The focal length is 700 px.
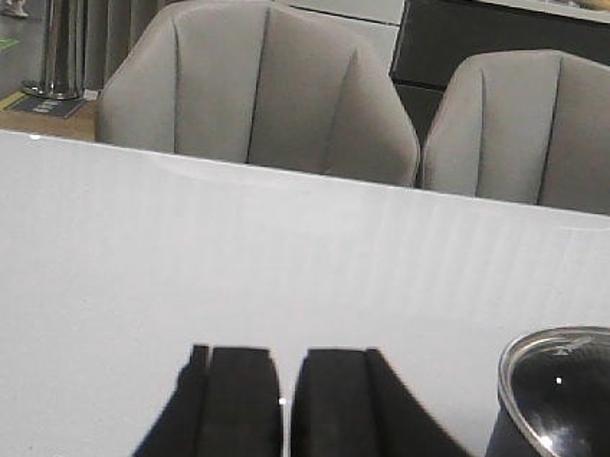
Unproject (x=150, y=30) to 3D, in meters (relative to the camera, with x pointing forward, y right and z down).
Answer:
(1.067, -0.234, -0.299)

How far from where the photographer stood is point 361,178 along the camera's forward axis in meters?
1.095

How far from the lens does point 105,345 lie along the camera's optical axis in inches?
18.06

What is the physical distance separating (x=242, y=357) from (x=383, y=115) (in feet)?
3.308

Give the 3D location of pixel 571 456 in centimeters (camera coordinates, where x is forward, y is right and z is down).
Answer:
(39.1, 14.5, 12.4)

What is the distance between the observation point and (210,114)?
1.107 metres

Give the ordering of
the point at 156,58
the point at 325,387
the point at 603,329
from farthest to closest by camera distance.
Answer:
1. the point at 156,58
2. the point at 603,329
3. the point at 325,387

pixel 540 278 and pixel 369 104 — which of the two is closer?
pixel 540 278

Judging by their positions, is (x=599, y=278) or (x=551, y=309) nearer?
(x=551, y=309)

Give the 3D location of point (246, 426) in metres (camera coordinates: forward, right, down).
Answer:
(0.088, -0.007, 0.025)

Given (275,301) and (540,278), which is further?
(540,278)

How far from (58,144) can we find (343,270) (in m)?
0.382

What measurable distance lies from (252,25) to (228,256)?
618 mm

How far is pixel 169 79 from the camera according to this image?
105.9 centimetres

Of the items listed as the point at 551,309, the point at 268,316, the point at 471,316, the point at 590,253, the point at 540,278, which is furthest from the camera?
the point at 590,253

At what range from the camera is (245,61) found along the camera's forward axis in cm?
112.4

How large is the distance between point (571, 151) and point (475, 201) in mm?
394

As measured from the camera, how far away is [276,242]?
669 millimetres

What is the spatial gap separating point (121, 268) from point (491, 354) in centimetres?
29.7

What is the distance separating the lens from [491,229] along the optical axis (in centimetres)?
81.0

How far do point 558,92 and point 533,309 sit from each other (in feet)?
2.276

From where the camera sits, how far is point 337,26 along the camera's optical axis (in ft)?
3.825

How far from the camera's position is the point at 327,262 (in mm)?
644
